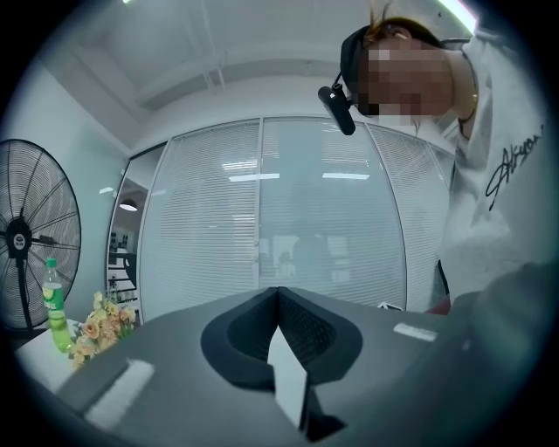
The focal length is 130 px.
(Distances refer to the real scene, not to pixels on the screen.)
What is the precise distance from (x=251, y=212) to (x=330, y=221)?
0.544m

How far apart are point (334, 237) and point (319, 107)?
1.445 m

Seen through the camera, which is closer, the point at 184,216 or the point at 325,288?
the point at 325,288

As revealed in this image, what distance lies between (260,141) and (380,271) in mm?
1414

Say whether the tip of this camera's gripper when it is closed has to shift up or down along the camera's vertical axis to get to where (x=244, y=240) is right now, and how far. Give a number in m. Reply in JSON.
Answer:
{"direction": "down", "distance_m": 0.067}

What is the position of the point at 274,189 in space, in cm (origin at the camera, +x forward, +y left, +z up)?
(93.2, 4.3, 24.3)

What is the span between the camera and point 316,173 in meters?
0.961

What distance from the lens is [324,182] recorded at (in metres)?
0.938

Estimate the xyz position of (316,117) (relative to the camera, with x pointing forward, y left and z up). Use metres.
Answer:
(1.134, -0.376, 1.102)

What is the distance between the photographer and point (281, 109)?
117.1cm

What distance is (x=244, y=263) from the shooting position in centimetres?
81.3

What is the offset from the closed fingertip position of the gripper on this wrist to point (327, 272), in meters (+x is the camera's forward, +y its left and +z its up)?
(0.671, -0.287, -0.269)

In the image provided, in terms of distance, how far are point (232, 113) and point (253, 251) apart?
151.6cm

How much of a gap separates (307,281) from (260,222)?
491 mm

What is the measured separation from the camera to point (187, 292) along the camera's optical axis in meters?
0.770

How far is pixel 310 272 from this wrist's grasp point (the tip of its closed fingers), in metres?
0.746

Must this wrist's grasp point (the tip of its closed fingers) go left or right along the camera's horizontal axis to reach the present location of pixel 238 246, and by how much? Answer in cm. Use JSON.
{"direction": "left", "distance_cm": 29.2}

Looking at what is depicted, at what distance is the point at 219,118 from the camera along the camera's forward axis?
3.833 feet

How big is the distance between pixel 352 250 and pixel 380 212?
0.396 metres

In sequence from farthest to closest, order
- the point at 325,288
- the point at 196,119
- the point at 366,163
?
1. the point at 196,119
2. the point at 366,163
3. the point at 325,288

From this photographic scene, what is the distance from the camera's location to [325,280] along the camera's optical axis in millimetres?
768

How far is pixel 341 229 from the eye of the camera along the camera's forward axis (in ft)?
2.787

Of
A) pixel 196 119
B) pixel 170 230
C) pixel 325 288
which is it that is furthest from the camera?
pixel 196 119

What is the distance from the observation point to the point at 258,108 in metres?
1.186

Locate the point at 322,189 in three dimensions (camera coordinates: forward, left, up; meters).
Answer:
(0.923, -0.308, 0.239)

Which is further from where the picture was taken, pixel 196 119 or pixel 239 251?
pixel 196 119

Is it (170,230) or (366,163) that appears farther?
(366,163)
